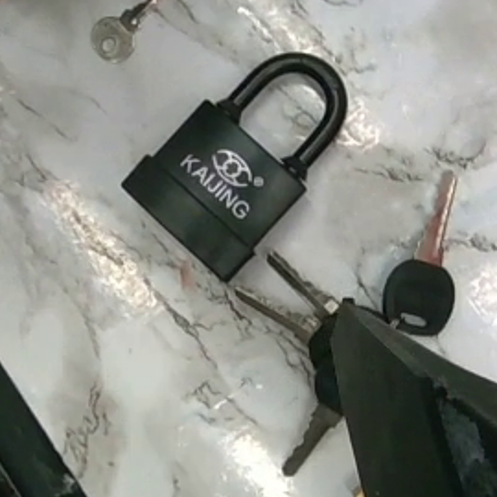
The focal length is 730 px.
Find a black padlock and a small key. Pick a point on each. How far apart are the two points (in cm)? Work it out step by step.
Black padlock: at (214, 184), depth ≈ 27.1 cm
Small key: at (111, 37), depth ≈ 30.7 cm
Difference across the image ≈ 7.7 cm
Depth difference = 30.7 − 27.1 = 3.6 cm
Straight-line distance = √(difference across the image² + depth difference²) = √(7.7² + 3.6²) = 8.5 cm
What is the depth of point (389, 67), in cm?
28.2
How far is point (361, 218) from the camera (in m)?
0.285
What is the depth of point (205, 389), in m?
0.300
